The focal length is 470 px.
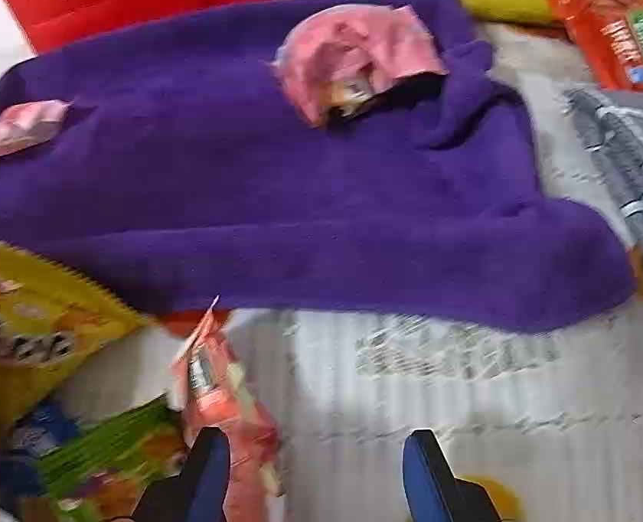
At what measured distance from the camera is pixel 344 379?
0.157 metres

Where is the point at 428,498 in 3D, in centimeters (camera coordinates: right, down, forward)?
(2.1, 4.6, 8.2)

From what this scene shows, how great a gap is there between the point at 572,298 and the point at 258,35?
0.244 metres

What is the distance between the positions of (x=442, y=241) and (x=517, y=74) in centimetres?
18.2

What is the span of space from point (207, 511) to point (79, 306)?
0.097 m

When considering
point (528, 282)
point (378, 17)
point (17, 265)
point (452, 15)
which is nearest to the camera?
point (17, 265)

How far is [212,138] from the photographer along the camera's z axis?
0.239 meters

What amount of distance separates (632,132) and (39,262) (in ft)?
0.792

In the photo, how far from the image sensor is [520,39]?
293mm

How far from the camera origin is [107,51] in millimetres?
290

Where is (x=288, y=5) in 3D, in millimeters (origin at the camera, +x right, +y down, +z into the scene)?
(-20, -167, 274)

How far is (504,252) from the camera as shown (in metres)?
0.144

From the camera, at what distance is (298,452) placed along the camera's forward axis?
14.3cm

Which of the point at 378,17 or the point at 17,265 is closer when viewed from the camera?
the point at 17,265

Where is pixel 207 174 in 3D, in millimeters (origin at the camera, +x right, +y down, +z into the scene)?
(-55, -43, 223)

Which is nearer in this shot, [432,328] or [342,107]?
[432,328]

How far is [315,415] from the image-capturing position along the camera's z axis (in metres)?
0.150

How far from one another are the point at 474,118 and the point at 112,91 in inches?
9.31

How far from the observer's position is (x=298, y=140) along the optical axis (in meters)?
0.228

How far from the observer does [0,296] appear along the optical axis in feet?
0.415

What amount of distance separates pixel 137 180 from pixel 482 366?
0.185 meters

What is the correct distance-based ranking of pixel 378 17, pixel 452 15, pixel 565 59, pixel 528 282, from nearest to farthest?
pixel 528 282, pixel 378 17, pixel 452 15, pixel 565 59

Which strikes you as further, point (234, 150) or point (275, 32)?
point (275, 32)
